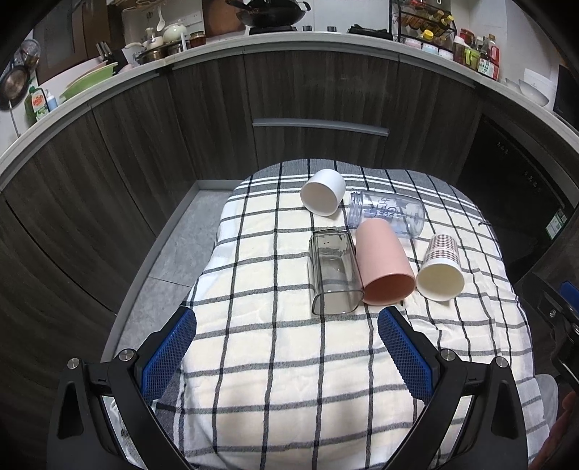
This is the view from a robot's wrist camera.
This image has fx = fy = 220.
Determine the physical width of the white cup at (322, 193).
6.5 cm

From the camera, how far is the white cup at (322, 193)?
35.4 cm

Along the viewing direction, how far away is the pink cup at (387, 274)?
22.8 cm

